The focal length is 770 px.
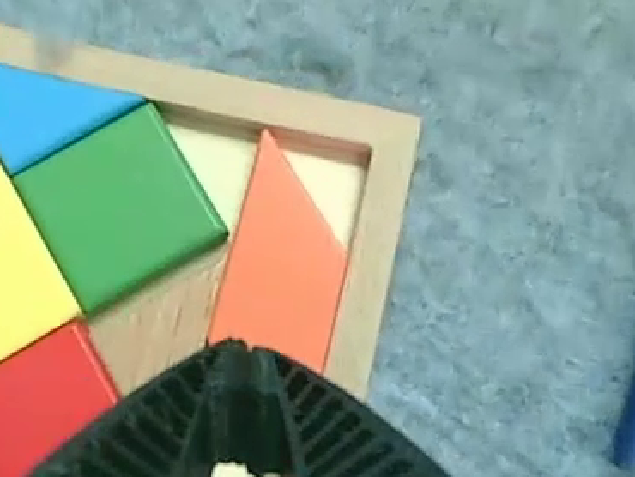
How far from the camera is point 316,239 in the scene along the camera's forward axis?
6.64 inches

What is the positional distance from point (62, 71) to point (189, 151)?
0.034 metres

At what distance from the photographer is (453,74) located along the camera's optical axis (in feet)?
0.614

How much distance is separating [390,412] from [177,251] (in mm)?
58

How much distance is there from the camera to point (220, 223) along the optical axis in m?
0.168

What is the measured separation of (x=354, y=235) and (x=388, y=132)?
0.025 metres

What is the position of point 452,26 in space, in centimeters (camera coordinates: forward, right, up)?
(19.0, 3.3, 5.2)

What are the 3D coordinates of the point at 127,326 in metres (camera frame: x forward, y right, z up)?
(0.163, -0.040, -0.019)

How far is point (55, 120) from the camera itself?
171 mm

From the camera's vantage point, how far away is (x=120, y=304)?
0.164m

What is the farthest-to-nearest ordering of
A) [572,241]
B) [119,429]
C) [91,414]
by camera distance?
[572,241]
[91,414]
[119,429]

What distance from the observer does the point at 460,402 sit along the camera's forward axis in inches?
6.74

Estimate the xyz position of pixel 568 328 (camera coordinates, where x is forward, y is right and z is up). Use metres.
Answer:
(0.175, 0.056, -0.020)

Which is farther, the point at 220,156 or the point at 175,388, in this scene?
the point at 220,156

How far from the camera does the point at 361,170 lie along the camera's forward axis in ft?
0.586

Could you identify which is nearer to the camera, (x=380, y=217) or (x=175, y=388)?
(x=175, y=388)

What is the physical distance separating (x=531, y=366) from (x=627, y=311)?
1.00 inches

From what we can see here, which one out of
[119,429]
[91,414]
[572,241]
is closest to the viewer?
[119,429]

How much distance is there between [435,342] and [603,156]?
60 mm

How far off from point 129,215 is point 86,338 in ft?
0.091

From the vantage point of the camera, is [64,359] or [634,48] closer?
[64,359]

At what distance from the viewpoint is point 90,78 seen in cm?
17.5

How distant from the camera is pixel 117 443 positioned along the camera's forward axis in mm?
98
